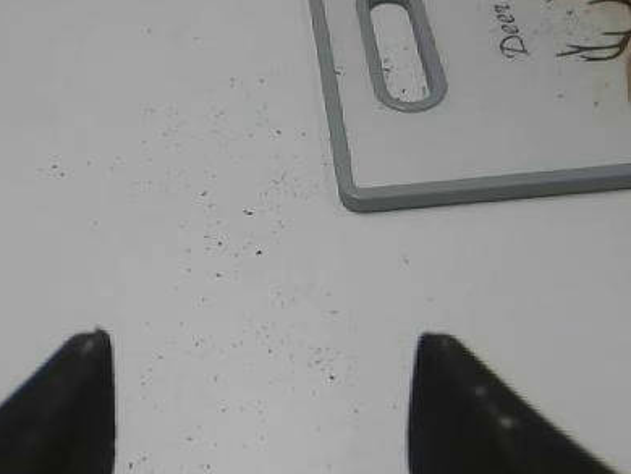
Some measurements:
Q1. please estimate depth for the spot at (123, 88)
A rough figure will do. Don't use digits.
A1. Forty-six centimetres.

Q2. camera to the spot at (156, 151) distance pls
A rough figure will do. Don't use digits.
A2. Forty-three centimetres.

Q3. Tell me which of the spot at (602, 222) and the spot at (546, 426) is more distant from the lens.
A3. The spot at (602, 222).

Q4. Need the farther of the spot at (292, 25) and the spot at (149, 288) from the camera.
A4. The spot at (292, 25).

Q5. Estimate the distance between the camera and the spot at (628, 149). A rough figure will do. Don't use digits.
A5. Forty-one centimetres.

